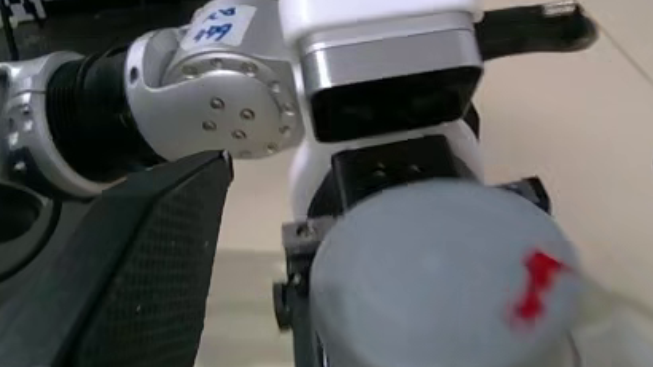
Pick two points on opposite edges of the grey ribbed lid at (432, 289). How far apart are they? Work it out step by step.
True span ≈ 3.9 cm
Edges: (311, 289), (577, 289)
Apparent span = 577 − 311 = 266 px
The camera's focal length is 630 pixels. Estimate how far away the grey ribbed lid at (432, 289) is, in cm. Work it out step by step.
Distance = focal length × true span ÷ apparent span = 630 × 3.9 ÷ 266 = 9.2 cm
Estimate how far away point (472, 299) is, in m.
0.085
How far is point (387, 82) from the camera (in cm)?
14.0
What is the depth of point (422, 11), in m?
0.140
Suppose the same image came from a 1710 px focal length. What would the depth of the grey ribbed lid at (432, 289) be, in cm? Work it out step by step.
Distance = focal length × true span ÷ apparent span = 1710 × 3.9 ÷ 266 = 25.1 cm
